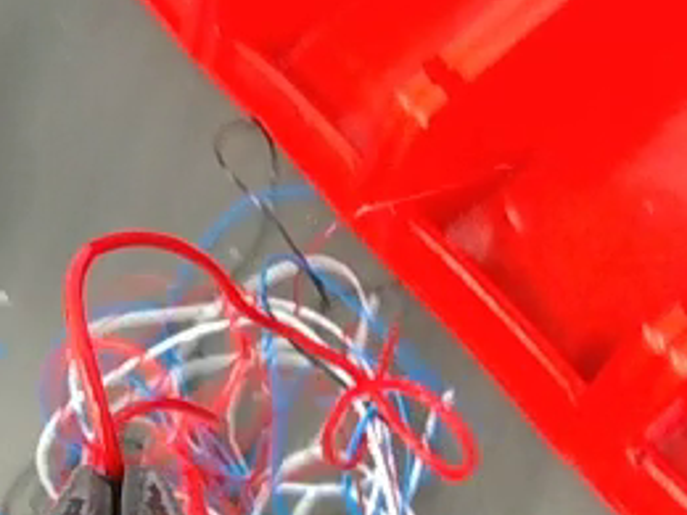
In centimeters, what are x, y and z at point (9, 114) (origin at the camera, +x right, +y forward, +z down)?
(-17.8, 54.2, -7.7)

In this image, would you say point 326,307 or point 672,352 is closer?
point 672,352

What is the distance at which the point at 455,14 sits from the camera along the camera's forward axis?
482mm

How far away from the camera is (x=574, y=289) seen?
0.421 m

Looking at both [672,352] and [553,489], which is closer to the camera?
[672,352]

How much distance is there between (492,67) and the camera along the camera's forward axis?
15.01 inches

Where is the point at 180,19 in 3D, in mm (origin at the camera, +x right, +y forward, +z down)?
(-76, 484, -110)

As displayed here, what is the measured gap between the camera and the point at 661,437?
364 mm

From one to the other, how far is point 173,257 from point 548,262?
0.166 metres

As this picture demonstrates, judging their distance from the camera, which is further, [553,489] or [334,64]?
[334,64]

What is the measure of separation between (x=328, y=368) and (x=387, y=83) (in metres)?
0.132

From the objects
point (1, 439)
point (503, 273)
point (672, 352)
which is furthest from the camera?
point (1, 439)

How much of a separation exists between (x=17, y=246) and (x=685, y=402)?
318 mm

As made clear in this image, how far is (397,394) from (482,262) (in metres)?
0.063

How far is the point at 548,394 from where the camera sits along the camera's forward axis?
369mm

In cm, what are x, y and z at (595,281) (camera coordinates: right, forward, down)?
(9.4, 42.0, 1.0)

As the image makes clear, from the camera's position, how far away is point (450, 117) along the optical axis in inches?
15.20

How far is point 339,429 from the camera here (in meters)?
0.428

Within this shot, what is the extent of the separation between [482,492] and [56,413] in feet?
0.641

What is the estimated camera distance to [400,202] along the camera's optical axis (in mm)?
406

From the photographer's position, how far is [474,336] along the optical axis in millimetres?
391

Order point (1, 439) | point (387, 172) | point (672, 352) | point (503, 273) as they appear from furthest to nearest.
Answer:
point (1, 439)
point (503, 273)
point (387, 172)
point (672, 352)

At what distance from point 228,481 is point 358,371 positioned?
0.234ft
